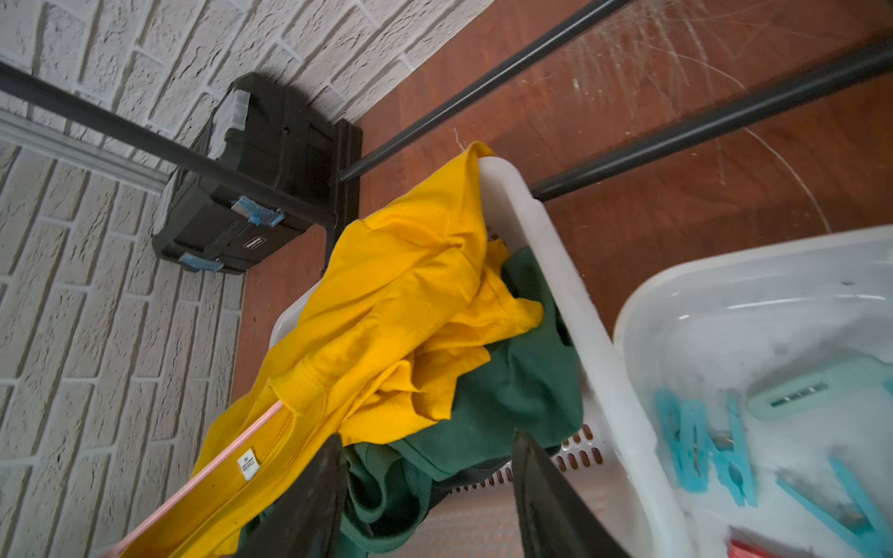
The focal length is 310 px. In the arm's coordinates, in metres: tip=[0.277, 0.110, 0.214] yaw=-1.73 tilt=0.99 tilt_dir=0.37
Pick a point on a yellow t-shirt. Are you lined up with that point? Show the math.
Yellow t-shirt: at (410, 303)
Spot straight below the gripper: (572, 421)
Error right in the image ≈ -0.069 m
Error up in the image ≈ 0.068 m
Image right, in the arm's axes = (cos(yaw), sin(yaw)) = (cos(-1.73), sin(-1.73)) = (-0.159, -0.987)
Image up, in the arm's axes = (-sin(yaw), cos(yaw)) = (0.987, -0.159)
Move = error right × image right + error up × image up = -0.069 × (-0.159, -0.987) + 0.068 × (0.987, -0.159) = (0.078, 0.057) m
Target = tip + move = (0.277, 0.110) + (0.078, 0.057) = (0.355, 0.167) m
Length of the move = √(0.078² + 0.057²) = 0.097 m
Lined up (within 0.02 m)? 0.097 ≥ 0.02, so no
